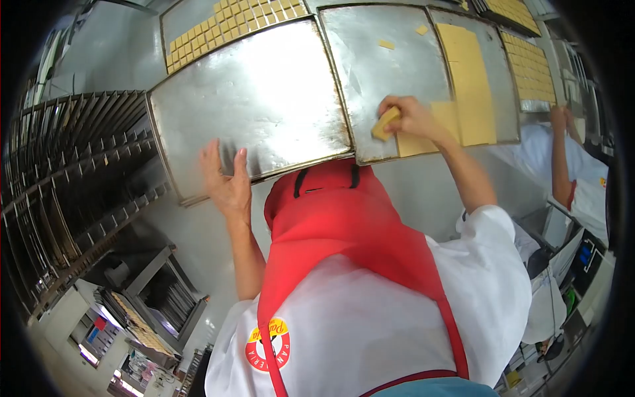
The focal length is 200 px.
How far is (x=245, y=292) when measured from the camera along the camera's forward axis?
36.8cm

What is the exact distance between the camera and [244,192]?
1.077 feet

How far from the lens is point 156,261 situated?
1.432 m

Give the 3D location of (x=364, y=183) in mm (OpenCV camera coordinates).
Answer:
(160, -67, 597)

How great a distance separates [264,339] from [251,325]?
35 millimetres

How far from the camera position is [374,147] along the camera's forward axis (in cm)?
48.5

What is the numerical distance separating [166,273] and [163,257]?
149 mm

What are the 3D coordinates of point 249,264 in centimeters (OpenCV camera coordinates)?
(-11.3, 11.0, 35.7)

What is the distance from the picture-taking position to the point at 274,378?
0.487ft

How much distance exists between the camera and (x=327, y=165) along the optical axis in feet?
2.060

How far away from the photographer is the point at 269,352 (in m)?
0.176

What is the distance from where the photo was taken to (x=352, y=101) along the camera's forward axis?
1.441 ft

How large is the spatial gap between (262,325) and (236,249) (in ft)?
0.580

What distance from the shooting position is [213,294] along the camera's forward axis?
192.6cm

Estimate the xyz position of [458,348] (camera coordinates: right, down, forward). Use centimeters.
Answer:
(14.3, 13.9, 11.9)

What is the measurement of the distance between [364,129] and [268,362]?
0.499 meters
